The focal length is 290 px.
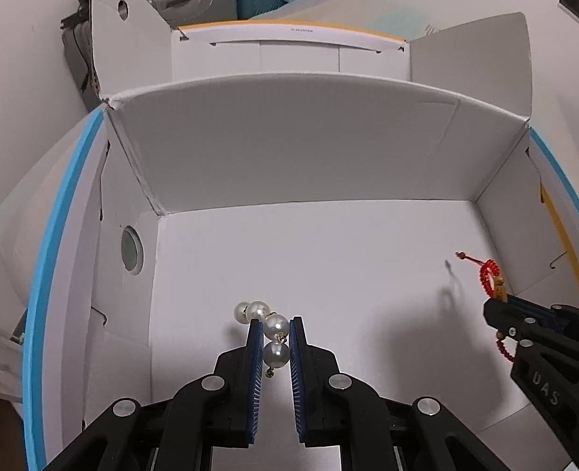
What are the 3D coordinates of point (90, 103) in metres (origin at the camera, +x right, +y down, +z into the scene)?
(-0.539, -0.382, 0.592)

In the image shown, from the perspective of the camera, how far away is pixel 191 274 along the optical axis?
0.685ft

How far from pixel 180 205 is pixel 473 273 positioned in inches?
10.54

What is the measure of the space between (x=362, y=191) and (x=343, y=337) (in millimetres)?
127

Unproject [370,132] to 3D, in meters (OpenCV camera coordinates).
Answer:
(0.058, -0.075, 0.192)

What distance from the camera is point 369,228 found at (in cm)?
24.1

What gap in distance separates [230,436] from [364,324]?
0.156 meters

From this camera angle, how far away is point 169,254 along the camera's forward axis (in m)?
0.216

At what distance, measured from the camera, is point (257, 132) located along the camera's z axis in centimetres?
18.2

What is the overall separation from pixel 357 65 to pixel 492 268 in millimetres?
330

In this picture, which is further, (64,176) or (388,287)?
(388,287)

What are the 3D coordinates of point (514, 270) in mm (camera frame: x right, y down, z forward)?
(221, 27, 215)

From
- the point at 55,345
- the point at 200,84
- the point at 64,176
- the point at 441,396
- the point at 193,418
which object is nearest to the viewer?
the point at 193,418

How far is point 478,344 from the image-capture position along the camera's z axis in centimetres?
18.8

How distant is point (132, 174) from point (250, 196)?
9.7 centimetres

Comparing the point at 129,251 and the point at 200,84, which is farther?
the point at 129,251

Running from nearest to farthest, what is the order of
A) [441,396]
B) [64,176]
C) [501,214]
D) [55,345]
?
[55,345] → [64,176] → [441,396] → [501,214]

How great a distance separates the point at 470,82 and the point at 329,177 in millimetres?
222

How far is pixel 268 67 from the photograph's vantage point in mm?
338

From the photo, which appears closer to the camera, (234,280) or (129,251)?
(129,251)

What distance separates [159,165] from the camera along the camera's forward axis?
18.7cm

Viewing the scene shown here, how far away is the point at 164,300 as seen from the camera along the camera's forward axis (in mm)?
196

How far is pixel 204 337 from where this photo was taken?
184mm
